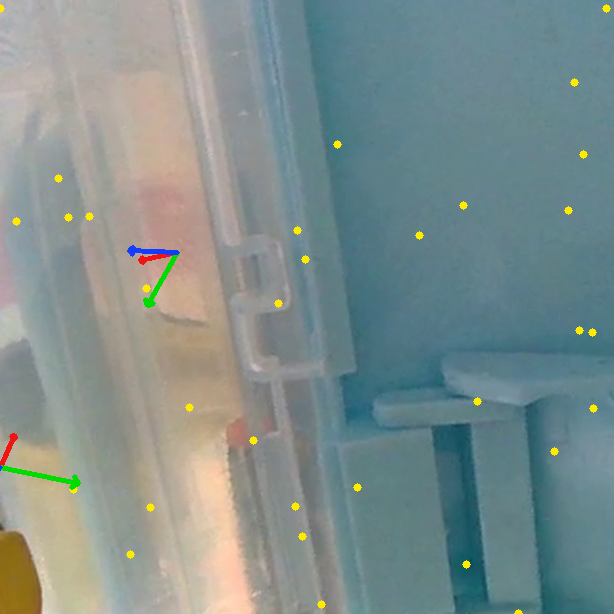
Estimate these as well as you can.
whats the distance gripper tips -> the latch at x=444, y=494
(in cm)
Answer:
about 1.1 centimetres
